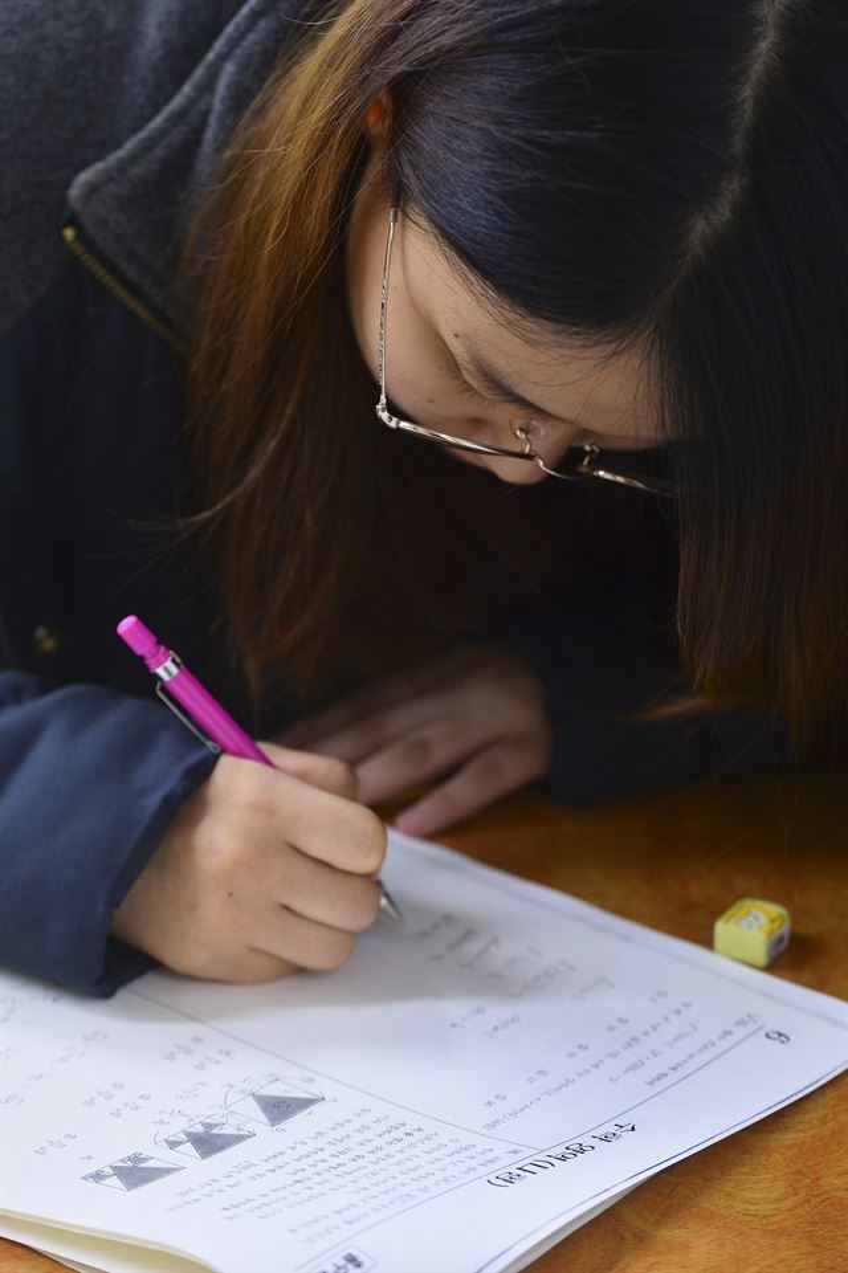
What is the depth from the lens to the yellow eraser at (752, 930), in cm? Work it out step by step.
Opposite edges: (712, 934), (791, 934)
Real span parallel to the image plane ≈ 2.7 cm
Span in pixels = 791 − 712 = 79 px
Focal length ≈ 3400 px
Depth = focal length × real span / span in pixels = 3400 × 2.7 / 79 = 116.2 cm
